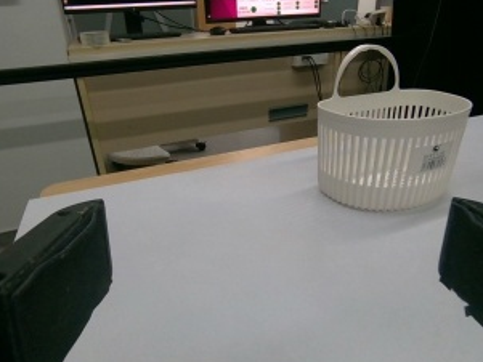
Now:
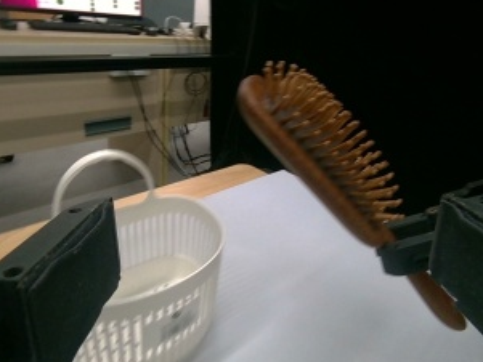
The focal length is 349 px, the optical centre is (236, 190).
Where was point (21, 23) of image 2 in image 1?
[226, 30]
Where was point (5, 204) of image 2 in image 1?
hidden
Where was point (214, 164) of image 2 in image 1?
hidden
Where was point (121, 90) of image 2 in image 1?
[301, 80]
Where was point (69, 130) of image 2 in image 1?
[258, 115]
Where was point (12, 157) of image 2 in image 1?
[204, 146]
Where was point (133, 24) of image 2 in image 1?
[313, 21]
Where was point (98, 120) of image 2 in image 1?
[281, 107]
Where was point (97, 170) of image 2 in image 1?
hidden
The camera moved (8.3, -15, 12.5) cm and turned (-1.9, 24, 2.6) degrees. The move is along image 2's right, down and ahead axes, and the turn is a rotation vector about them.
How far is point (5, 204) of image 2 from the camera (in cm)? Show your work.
In image 1: hidden, so can't triangulate
Depth ≈ 154.0 cm
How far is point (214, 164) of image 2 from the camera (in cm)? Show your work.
In image 1: hidden, so can't triangulate
Depth ≈ 164.9 cm
